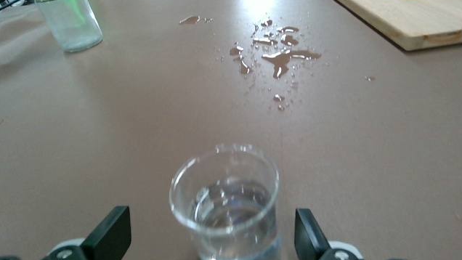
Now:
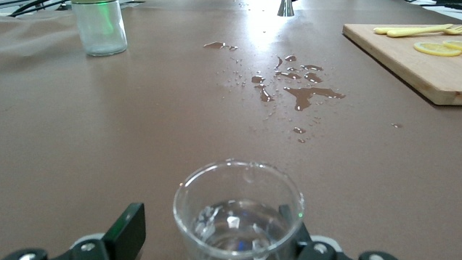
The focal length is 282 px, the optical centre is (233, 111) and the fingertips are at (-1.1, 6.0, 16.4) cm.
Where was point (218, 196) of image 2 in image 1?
[209, 179]
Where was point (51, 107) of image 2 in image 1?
[41, 113]
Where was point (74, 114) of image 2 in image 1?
[64, 117]
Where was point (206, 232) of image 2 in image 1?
[203, 212]
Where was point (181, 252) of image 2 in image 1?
[182, 240]
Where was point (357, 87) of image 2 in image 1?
[332, 44]
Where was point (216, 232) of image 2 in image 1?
[212, 207]
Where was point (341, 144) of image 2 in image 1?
[318, 106]
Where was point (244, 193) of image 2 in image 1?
[231, 172]
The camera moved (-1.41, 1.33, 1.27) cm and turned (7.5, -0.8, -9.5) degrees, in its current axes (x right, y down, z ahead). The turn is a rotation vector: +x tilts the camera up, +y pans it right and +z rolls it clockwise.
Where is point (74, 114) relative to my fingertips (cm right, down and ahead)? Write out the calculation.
Same point in image 1: (64, 117)
Lens distortion: small
Corrected for the turn = (64, 117) rotated by (-7.5, 0.8, 9.5) degrees = (67, 126)
Parallax in y = 126 - 114 = 12 px
Pixels from centre = 126 - 111 = 15 px
Depth = (focal length * move down - pixels from centre * move ahead) / parallax = (282 * 1.33 - 15 * 1.27) / 12 = (375.06 - 19.05) / 12 = 356.01 / 12 = 29.7 cm
Right of the camera: about -16.9 cm
Down from the camera: about 0.3 cm
Offset = (right, down, depth) - fingertips = (-16.9, 0.3, 29.7) - (-1.1, 6.0, 16.4) = (-15.8, -5.7, 13.3) cm
Would the fingertips close on that exact spot? no
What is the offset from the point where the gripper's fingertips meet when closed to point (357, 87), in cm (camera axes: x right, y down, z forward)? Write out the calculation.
Same point in image 1: (332, 44)
Lens distortion: small
Corrected for the turn = (332, 44) rotated by (-7.5, 0.8, 9.5) degrees = (341, 99)
Parallax in x = 341 - 357 = -16 px
Pixels from centre = 341 - 233 = 108 px
Depth = (focal length * move right - pixels from centre * move ahead) / parallax = (282 * (-1.41) - 108 * 1.27) / (-16) = (-397.62 - 137.16) / (-16) = -534.78 / (-16) = 33.4 cm
Right of the camera = (x - centre x) * depth / focal length = (357 - 233) * 33.4 / 282 = 14.7 cm
Down from the camera = (y - centre y) * depth / focal length = (87 - 111) * 33.4 / 282 = -2.8 cm
Offset = (right, down, depth) - fingertips = (14.7, -2.8, 33.4) - (-1.1, 6.0, 16.4) = (15.8, -8.8, 17.0) cm
Would the fingertips close on that exact spot? no
